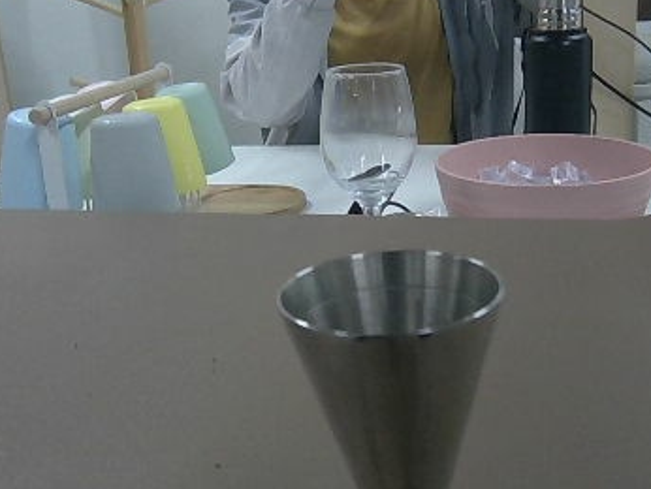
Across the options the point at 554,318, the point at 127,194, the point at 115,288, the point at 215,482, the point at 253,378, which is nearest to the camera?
the point at 215,482

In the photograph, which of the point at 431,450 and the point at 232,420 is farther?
the point at 232,420

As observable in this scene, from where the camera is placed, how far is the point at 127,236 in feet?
2.019

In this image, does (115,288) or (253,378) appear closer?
(253,378)

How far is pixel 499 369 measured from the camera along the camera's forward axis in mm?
392

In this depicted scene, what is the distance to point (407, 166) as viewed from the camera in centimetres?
69.0

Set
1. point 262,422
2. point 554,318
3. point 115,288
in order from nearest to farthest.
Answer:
point 262,422 < point 554,318 < point 115,288

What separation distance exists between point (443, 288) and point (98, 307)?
332mm

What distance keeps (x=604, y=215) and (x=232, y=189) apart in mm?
519

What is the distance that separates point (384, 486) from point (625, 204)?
58.0 centimetres

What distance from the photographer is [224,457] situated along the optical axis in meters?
0.338

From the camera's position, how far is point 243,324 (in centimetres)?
45.7

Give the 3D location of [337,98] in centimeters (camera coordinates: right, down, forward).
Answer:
(0.9, -11.2, 67.1)

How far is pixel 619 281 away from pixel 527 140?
40.7cm

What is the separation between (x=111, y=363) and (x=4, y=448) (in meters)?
0.077

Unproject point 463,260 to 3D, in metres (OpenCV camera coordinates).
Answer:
(0.031, 0.004, 0.196)

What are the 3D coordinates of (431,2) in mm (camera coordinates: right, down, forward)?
(161, -365, 1324)

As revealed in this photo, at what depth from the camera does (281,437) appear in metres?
0.349

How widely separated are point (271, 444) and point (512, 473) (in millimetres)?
94

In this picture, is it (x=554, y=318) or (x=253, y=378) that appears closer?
(x=253, y=378)

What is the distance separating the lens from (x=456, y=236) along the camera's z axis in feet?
1.868

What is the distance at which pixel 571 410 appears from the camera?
0.352 meters

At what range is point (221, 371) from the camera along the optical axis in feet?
1.341
